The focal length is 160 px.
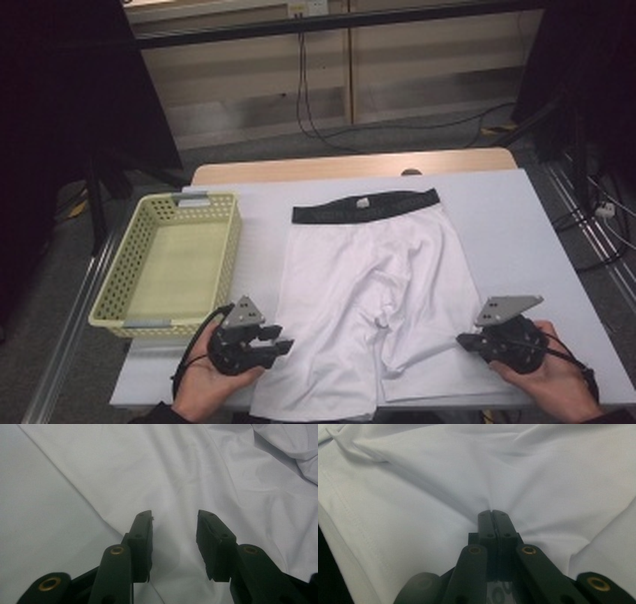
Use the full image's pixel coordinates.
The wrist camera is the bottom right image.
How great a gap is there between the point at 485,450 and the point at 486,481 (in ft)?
0.123

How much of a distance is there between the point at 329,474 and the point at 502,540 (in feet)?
0.696

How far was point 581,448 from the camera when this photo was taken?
0.563ft

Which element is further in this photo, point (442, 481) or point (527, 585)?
point (442, 481)

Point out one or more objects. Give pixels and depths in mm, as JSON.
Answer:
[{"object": "fabric", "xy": [468, 469], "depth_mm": 170}]

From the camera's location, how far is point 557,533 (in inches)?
5.38

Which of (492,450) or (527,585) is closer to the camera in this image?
(527,585)

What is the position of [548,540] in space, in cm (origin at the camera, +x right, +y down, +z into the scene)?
(5.9, 2.2, 13.3)

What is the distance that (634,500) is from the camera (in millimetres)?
141

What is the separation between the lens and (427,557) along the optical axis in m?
0.139

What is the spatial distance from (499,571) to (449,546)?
0.224 ft

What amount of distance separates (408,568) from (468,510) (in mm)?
72

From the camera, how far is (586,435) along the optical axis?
17.4cm

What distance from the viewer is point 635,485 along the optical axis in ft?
0.481

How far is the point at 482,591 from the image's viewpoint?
5.2cm

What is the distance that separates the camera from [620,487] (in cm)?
15.0

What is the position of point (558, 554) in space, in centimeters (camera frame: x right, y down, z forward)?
(6.1, 3.0, 12.1)
